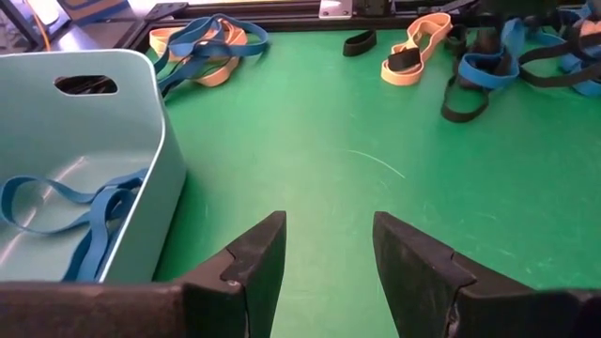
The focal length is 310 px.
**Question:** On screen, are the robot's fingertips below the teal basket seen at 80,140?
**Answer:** yes

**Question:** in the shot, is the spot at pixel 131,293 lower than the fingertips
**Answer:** yes

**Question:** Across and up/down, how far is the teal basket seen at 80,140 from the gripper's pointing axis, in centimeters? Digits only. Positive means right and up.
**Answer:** [-24.4, -2.1]

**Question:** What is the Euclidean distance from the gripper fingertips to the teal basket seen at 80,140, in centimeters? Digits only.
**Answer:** 32.3

